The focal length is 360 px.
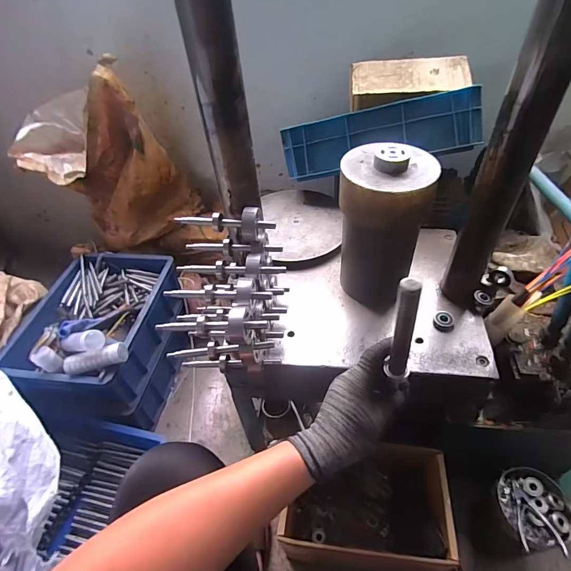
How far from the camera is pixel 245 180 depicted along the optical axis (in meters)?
0.561

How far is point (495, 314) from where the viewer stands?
2.235 ft

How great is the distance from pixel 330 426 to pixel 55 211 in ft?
5.329

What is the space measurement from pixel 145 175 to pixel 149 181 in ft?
0.067

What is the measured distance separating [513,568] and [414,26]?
126.9 centimetres

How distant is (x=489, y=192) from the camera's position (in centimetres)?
51.9

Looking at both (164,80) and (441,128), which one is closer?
(441,128)

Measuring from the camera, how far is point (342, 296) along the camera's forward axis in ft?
2.314

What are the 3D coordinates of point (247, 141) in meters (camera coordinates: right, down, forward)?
(-0.054, -0.209, 0.529)

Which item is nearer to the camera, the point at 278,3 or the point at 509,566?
the point at 509,566

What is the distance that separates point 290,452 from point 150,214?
974 mm

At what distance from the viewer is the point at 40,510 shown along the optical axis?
65.1cm

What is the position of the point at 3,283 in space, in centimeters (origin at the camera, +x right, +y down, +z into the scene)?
(-74.1, -0.7, 100.7)

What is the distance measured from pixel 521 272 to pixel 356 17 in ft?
2.433

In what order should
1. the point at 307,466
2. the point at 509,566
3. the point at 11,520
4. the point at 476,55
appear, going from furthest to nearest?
1. the point at 476,55
2. the point at 509,566
3. the point at 11,520
4. the point at 307,466

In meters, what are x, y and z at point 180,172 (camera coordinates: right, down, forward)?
(-0.342, -0.369, 1.207)

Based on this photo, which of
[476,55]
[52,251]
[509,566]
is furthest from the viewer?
[52,251]

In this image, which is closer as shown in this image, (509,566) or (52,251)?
(509,566)

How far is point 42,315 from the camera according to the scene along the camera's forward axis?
994mm

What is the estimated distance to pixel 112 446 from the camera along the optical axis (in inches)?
36.07

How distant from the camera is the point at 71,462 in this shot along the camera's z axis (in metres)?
0.903

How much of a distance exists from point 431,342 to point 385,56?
776mm

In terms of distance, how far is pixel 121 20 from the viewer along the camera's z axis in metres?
0.996
